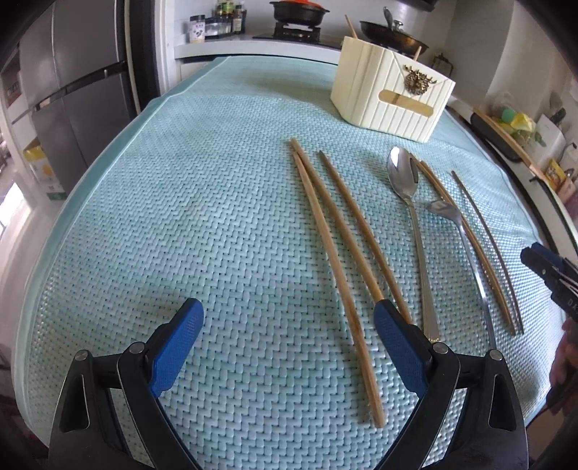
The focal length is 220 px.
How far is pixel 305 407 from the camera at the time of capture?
0.092 m

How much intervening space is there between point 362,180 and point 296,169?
65 mm

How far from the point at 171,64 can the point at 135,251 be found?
73.0 cm

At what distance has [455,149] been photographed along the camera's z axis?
0.314 metres

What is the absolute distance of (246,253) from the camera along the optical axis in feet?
0.472

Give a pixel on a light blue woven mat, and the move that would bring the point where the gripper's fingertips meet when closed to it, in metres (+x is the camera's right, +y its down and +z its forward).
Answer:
[181,216], offset (-0.079, -0.052, 0.023)

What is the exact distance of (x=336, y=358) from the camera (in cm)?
10.9

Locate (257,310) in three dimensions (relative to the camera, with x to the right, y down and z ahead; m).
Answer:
(-0.017, 0.040, 0.122)

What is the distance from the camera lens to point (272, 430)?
0.083m

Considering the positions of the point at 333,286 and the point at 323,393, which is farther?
the point at 333,286

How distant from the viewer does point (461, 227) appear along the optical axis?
0.172 m

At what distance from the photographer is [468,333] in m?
0.121

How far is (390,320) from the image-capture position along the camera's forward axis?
0.093 metres

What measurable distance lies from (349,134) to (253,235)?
0.655ft

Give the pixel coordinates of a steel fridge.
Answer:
[72,90]

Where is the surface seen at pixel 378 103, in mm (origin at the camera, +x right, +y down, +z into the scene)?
(121, -182, 241)

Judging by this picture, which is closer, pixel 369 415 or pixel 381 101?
pixel 369 415

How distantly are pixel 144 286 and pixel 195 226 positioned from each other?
0.056m

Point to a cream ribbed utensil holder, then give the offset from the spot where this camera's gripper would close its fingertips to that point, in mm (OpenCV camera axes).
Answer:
[389,94], offset (136, -227, 98)
